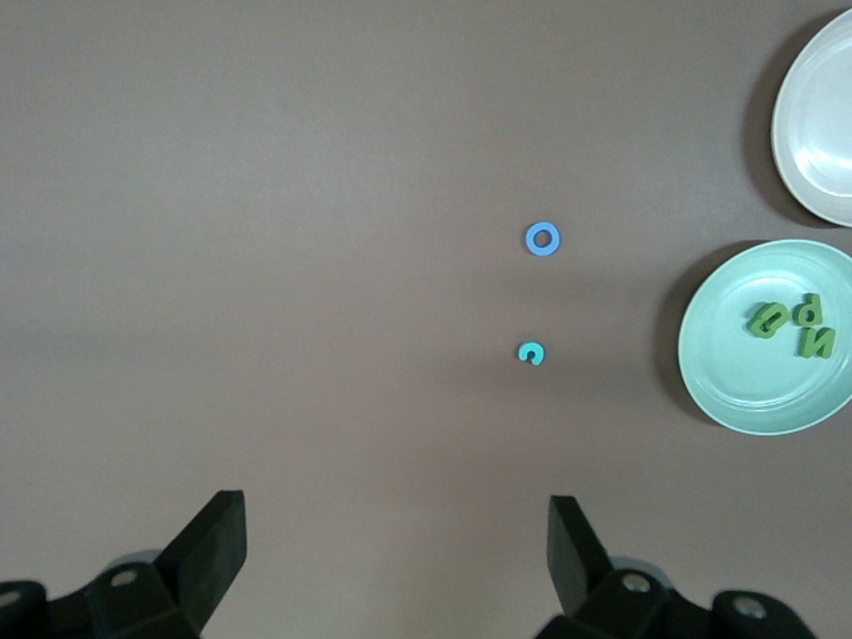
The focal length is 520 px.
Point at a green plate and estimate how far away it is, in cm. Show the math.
Position in the image: (752, 382)
Edges: (765, 244), (765, 434)
Span in pixels = 434 − 244 = 190 px
Actual span ≈ 19.5 cm
Depth = focal length × actual span / span in pixels = 520 × 19.5 / 190 = 53.4 cm
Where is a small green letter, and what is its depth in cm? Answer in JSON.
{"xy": [774, 316], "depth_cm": 50.8}
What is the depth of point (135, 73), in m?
0.48
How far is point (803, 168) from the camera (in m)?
0.48
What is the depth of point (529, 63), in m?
0.48
